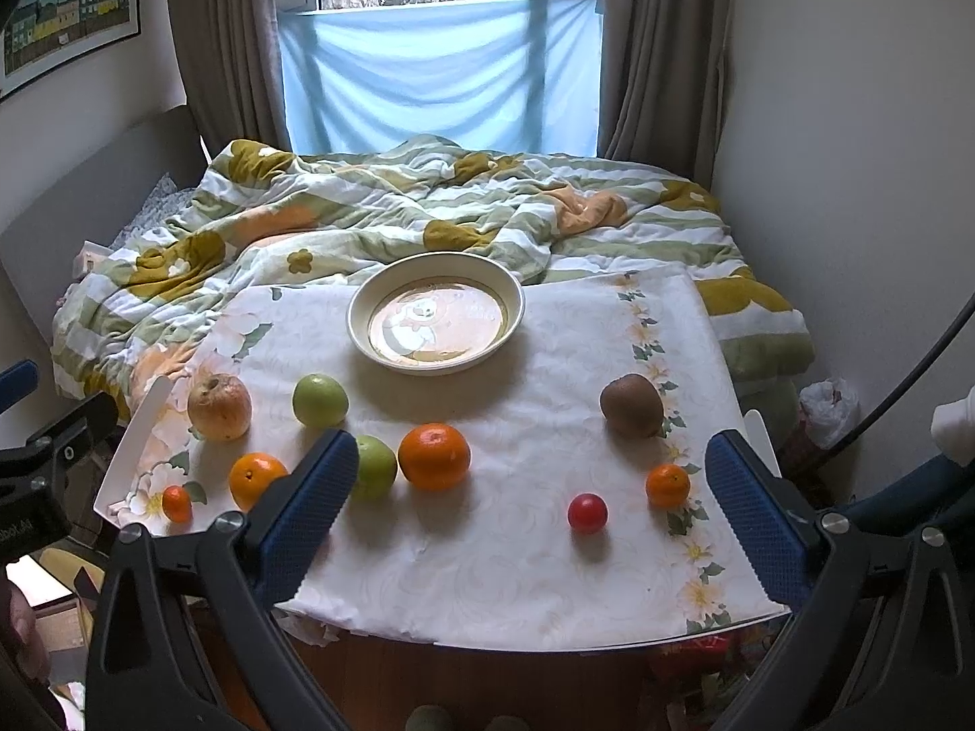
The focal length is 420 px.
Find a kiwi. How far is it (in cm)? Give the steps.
Location: (630, 404)
Edge pixels: (618, 378), (647, 437)
Span in pixels = sqrt((647 - 618)^2 + (437 - 378)^2) = 66 px
Actual span ≈ 5.9 cm
Depth = focal length * actual span / span in pixels = 420 * 5.9 / 66 = 37.5 cm
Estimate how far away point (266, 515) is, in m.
0.07
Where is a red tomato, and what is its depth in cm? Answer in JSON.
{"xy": [586, 514], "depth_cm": 28.6}
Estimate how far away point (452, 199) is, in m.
1.13
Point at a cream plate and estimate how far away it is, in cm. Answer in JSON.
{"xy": [432, 314], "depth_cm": 47.4}
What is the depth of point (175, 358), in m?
0.64
